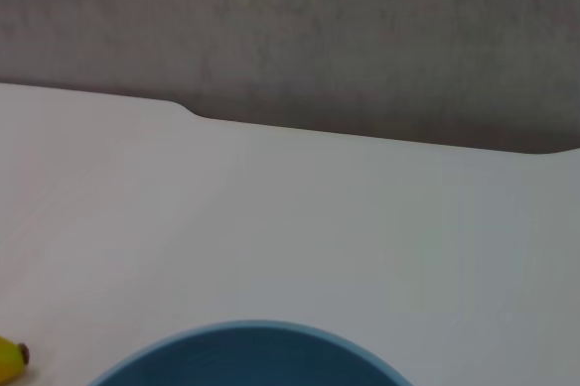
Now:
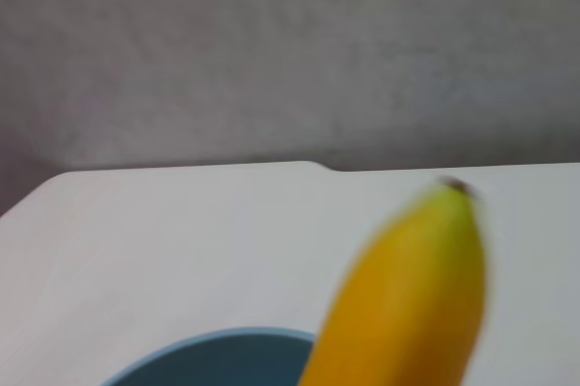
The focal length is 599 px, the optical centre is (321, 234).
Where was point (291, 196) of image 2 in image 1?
[148, 133]
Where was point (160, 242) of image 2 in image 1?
[1, 159]
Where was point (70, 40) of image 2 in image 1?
out of view
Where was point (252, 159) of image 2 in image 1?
[116, 89]
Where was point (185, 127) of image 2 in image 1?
[46, 44]
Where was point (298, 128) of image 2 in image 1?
[165, 65]
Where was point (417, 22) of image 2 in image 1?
out of view
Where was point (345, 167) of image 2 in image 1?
[208, 112]
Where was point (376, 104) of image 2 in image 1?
[243, 55]
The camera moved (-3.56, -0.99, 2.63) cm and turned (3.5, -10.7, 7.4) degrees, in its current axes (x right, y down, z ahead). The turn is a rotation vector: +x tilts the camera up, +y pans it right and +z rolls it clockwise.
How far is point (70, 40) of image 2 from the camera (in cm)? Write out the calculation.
Match in image 1: out of view, so can't triangulate
Estimated depth ≈ 64.6 cm
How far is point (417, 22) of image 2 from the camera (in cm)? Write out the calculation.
Match in image 1: out of view, so can't triangulate
Estimated depth ≈ 48.3 cm
